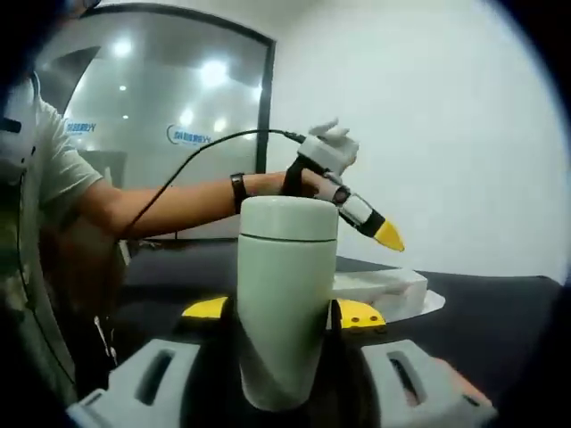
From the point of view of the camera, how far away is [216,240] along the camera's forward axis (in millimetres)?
941

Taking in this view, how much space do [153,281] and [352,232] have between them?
63.3 cm

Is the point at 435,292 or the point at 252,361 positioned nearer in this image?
the point at 252,361

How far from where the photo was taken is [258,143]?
1.056 m

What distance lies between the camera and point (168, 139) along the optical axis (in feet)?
2.382

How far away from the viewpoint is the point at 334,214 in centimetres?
9.7

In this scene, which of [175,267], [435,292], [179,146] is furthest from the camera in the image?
[179,146]

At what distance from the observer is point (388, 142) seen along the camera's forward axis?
0.541 metres

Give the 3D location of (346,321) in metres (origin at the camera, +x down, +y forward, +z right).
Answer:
(0.052, 0.077, 0.030)

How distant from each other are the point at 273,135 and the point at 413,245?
891mm

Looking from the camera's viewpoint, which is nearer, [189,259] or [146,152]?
[189,259]

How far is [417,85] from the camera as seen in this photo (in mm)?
420

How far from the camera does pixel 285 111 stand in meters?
0.940

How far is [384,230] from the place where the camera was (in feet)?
0.637

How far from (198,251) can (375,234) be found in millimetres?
648

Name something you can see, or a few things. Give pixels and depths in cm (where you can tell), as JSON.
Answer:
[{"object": "white box", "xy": [381, 285], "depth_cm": 21.8}, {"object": "cable", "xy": [189, 160]}, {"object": "black table", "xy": [500, 330]}, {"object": "glass wall", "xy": [161, 135]}]

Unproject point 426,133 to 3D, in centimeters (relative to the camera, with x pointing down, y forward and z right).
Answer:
(-25.9, 43.5, 45.1)

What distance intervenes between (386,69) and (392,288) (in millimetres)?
773
